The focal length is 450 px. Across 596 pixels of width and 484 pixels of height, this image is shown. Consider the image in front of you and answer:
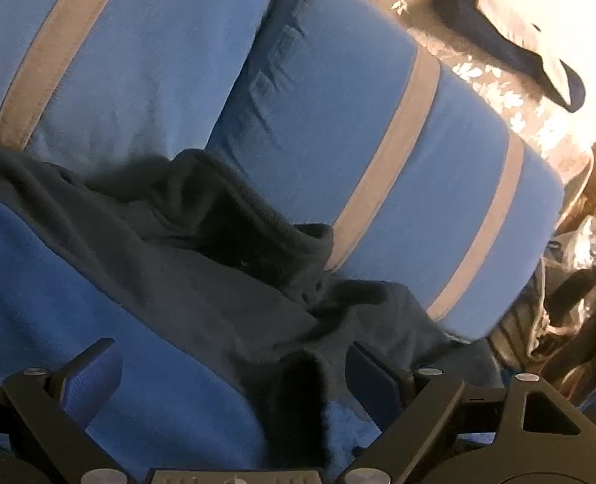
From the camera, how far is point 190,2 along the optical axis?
37.8cm

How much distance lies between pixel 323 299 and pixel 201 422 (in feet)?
0.846

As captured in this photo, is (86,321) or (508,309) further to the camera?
(508,309)

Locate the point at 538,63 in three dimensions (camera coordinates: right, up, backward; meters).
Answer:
(0.393, 0.280, -0.599)

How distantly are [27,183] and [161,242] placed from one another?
121 mm

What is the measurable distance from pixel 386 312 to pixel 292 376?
0.210m

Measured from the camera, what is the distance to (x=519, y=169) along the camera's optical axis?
0.601 m

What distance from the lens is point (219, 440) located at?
0.781 ft

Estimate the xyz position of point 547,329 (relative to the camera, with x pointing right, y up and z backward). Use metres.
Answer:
(0.429, -0.143, -0.665)

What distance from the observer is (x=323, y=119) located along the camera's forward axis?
46.6 centimetres

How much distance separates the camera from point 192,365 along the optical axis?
27.0 centimetres

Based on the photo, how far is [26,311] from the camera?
0.214m

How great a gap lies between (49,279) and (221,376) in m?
0.126

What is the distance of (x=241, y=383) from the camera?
28.9 cm

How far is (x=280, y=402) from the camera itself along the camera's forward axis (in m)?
0.278

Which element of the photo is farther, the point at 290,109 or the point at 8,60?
the point at 290,109

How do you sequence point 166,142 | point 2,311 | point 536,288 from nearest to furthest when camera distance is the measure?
1. point 2,311
2. point 166,142
3. point 536,288
